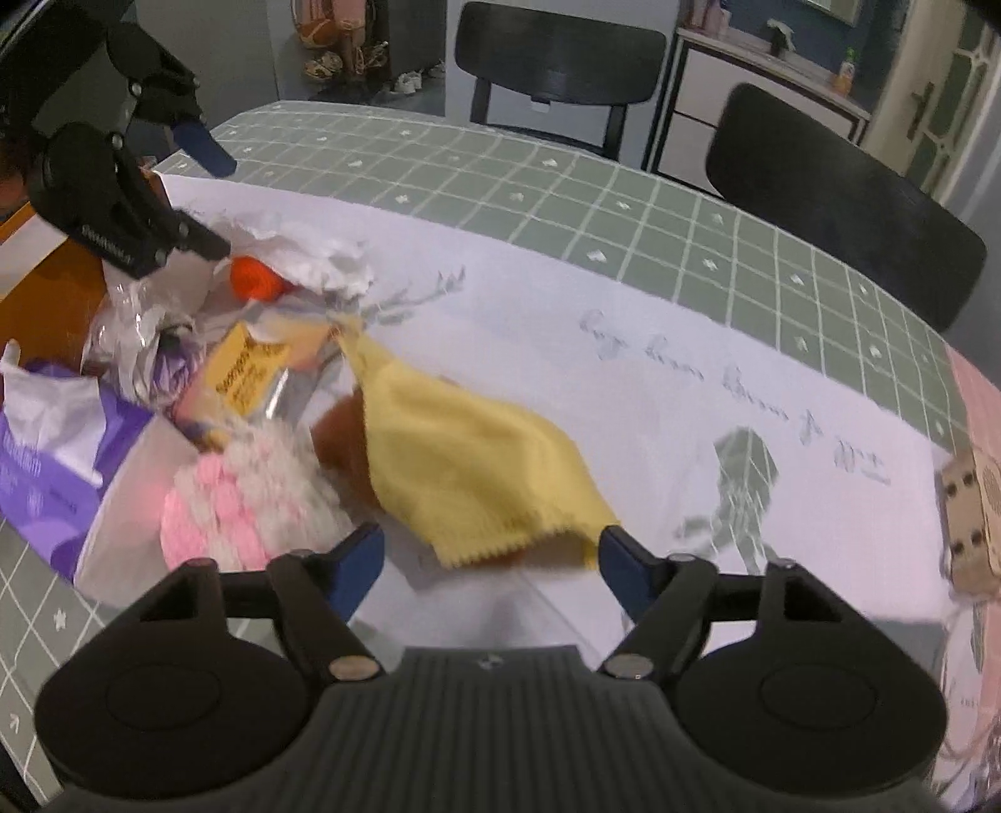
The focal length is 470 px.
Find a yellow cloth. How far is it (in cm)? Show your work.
Position in the image: (463, 474)
Endpoints: (424, 542), (493, 399)
Size in pixels = √((493 - 424)² + (542 - 399)²) = 159 px
Physical size ≈ 7.3 cm
Depth = focal length × physical size / size in pixels = 470 × 7.3 / 159 = 21.6 cm
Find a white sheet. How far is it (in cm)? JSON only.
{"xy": [625, 349], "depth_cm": 30.7}
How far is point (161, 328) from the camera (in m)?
0.218
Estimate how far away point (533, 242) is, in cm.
36.6
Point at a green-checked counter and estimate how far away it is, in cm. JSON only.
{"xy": [563, 187], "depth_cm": 42.2}
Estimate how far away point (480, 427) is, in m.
0.213
